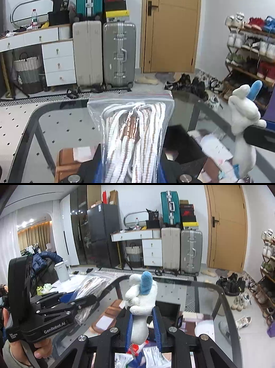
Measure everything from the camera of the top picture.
The depth of the door at [171, 24] is 2.1 metres.
The depth of the table stand suitcases at [118, 56] is 1.6 metres.
The depth of the shoe rack at [254, 58] is 1.2 metres.
The table stand suitcases at [118, 56] measures 0.3 metres across.
The distance from the table stand suitcases at [118, 56] to the shoe rack at [254, 58] is 1.4 metres.
